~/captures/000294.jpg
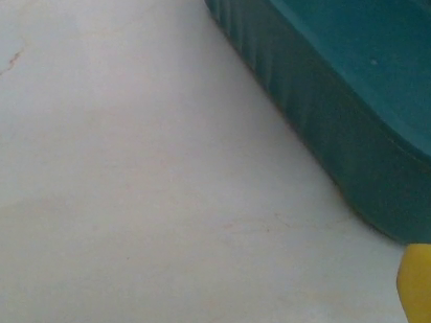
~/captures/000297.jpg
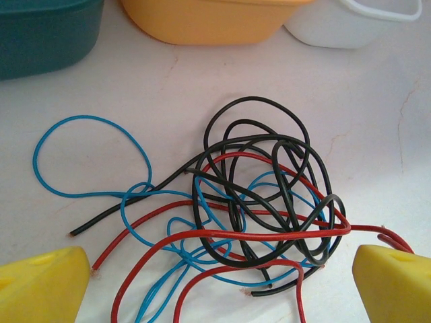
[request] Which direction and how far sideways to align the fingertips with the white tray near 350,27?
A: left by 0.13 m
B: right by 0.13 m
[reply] B
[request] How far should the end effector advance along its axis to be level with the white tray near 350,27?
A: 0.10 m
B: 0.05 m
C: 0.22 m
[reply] C
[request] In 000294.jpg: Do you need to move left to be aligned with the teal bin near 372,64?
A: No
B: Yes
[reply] A
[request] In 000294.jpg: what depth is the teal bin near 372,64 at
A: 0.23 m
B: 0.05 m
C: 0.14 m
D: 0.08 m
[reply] A
